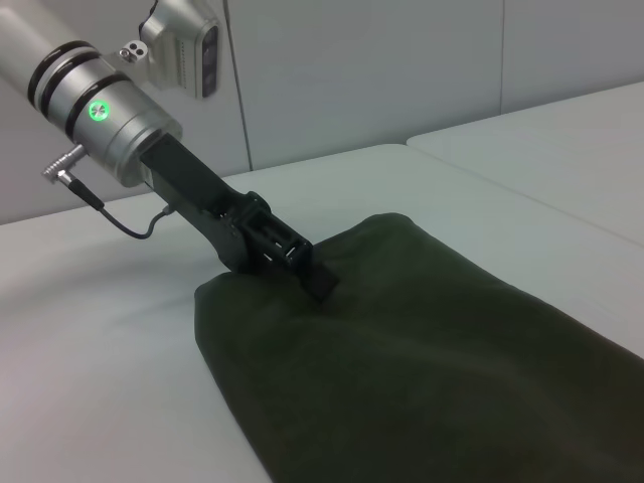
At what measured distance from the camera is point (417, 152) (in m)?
0.77

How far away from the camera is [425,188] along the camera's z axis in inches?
25.62

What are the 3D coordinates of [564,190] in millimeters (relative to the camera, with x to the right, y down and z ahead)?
(231, -51, 601)

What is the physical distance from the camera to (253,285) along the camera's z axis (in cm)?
47.1

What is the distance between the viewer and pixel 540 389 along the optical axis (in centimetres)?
33.4

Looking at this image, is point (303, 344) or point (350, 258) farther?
point (350, 258)

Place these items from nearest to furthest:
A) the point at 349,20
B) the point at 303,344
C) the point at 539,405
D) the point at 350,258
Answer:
1. the point at 539,405
2. the point at 303,344
3. the point at 350,258
4. the point at 349,20

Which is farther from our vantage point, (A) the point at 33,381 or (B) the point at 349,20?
(B) the point at 349,20

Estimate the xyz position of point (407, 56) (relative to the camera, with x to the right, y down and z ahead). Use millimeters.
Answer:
(103, -244, 802)

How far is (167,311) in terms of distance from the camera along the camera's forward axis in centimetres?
47.2

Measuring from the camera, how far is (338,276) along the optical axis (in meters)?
0.47

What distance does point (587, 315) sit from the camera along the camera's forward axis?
0.40 m

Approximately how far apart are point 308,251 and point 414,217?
17.8 centimetres

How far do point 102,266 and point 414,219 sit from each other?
291 mm

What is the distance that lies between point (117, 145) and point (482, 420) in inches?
11.60

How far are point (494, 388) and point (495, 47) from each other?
63.3cm

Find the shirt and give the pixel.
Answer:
(433,363)

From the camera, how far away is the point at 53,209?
0.70 meters
